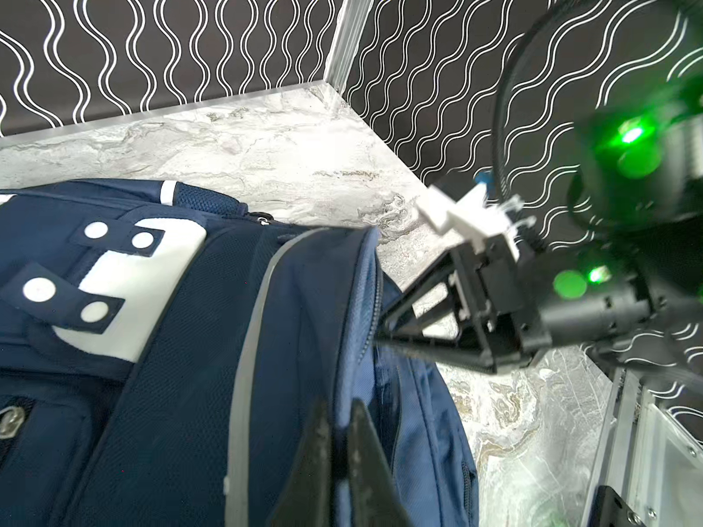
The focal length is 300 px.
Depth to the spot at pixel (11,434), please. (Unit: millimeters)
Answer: 156 millimeters
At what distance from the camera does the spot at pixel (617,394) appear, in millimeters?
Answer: 474 millimeters
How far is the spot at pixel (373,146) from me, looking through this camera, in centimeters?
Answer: 56.4 centimeters
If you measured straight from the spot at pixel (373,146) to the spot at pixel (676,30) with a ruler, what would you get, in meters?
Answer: 0.393 meters
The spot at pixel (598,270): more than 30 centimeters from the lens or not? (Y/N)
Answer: N
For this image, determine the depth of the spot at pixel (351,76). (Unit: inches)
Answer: 24.5 inches
